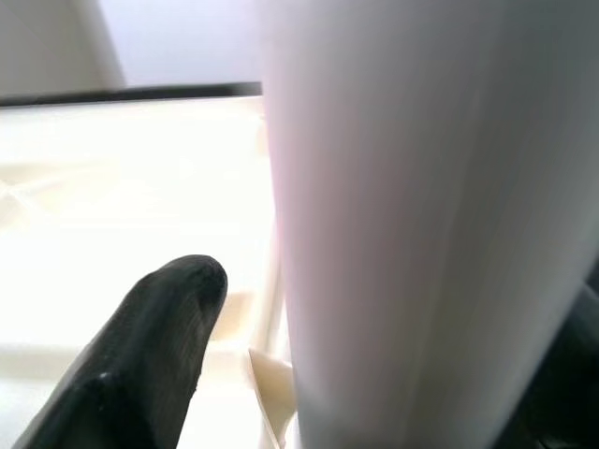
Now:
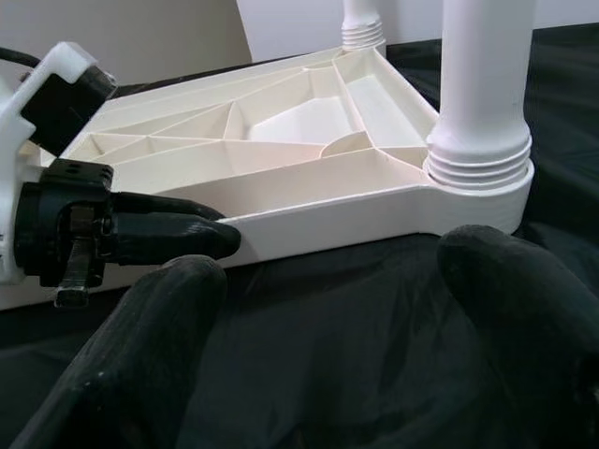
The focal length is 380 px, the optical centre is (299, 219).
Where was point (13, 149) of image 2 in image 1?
out of view
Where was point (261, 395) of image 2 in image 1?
out of view
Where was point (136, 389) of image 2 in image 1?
on the gripper
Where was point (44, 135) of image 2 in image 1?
out of view
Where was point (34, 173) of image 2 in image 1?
out of view
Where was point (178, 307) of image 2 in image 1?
on the gripper
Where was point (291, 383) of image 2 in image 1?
out of view
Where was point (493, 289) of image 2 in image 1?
on the gripper
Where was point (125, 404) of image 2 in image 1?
on the gripper
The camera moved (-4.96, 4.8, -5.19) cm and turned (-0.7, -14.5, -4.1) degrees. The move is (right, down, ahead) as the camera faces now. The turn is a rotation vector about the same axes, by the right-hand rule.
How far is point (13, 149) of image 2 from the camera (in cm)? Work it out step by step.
Match in image 1: out of view, so can't triangulate
Estimated depth ≈ 15.3 cm
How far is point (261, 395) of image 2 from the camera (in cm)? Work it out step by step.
Match in image 1: out of view, so can't triangulate
Estimated depth ≈ 16.5 cm
